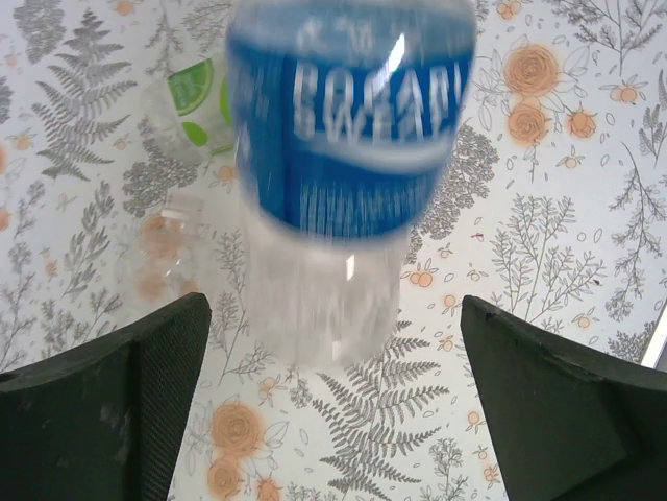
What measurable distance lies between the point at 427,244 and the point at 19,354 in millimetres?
374

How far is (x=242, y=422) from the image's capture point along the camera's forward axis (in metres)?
0.33

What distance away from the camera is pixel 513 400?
0.336 ft

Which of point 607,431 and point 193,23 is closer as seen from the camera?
point 607,431

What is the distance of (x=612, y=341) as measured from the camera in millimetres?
294

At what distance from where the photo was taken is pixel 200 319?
142mm

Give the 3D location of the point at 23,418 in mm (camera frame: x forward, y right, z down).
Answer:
(64, -49, 26)

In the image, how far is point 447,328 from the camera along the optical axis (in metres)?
0.31

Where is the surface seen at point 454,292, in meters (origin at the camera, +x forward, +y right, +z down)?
(0.312, 0.096, 0.032)

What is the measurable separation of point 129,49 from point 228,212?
177 mm

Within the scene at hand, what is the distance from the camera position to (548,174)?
1.001ft

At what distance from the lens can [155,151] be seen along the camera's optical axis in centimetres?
35.5

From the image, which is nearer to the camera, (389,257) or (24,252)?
(389,257)

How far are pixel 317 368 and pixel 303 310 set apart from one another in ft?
0.16

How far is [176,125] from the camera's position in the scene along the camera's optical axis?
0.30 meters

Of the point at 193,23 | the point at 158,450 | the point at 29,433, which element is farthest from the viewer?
the point at 193,23

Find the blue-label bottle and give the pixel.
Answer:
(349, 116)

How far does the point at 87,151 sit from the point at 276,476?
32.5 cm
